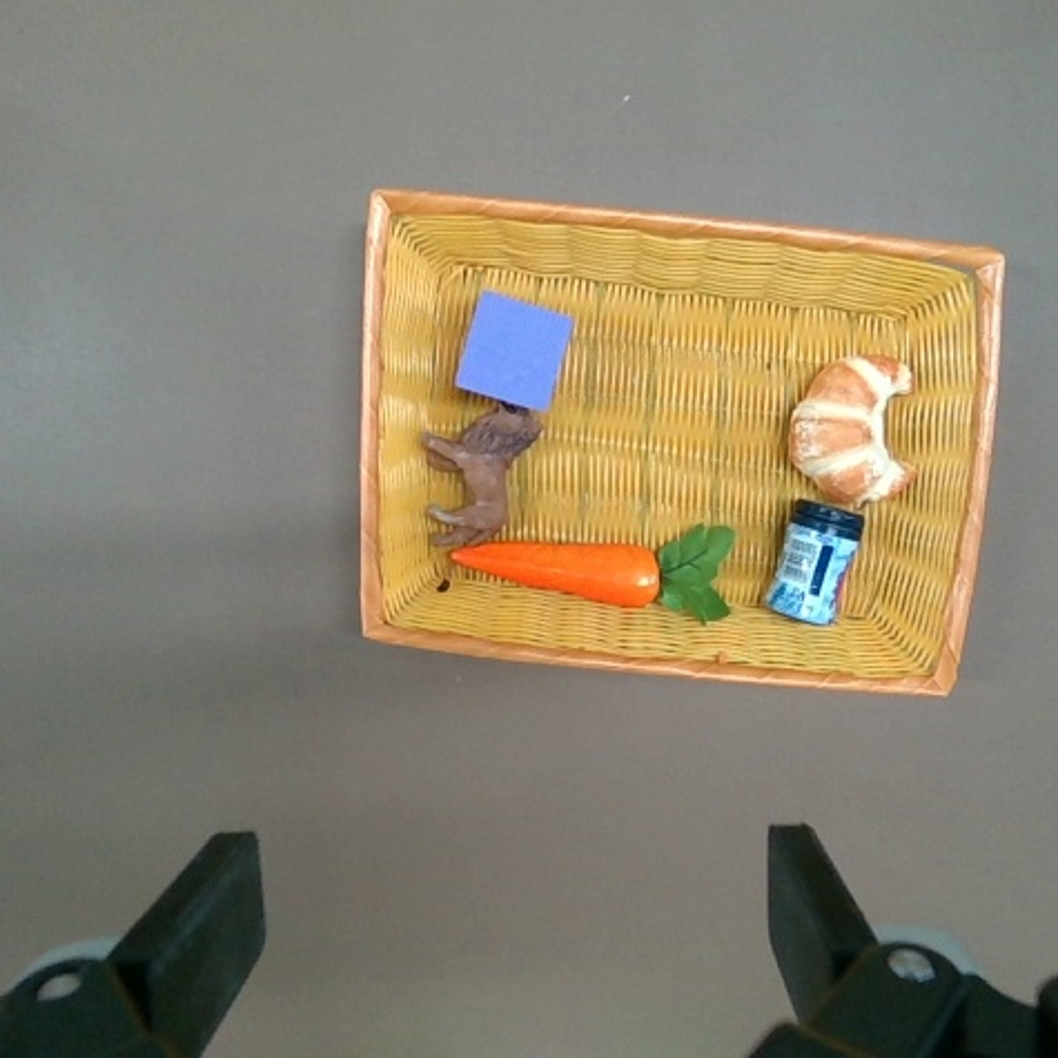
Always grabbing the leftmost remaining item in view, which of the croissant or the carrot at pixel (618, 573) gets picked second?
A) the carrot
B) the croissant
Answer: B
Would the right arm have the shorter reach to the croissant, if arms stood at the photo's left and right edges?
A) no
B) yes
Answer: B
